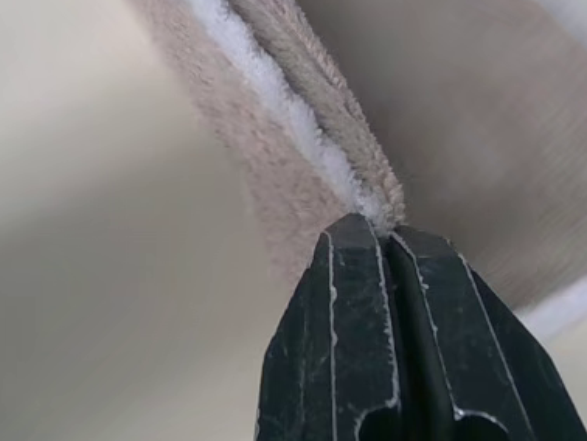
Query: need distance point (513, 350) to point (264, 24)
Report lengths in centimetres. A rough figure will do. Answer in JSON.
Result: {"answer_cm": 7}
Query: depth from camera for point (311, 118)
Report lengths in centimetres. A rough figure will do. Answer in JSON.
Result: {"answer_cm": 10}
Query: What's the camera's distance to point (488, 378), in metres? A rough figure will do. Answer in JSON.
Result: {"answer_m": 0.06}
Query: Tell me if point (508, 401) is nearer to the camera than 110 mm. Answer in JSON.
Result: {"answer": true}
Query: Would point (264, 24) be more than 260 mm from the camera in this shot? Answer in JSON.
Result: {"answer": false}
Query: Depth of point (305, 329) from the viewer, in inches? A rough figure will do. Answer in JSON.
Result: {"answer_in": 3}
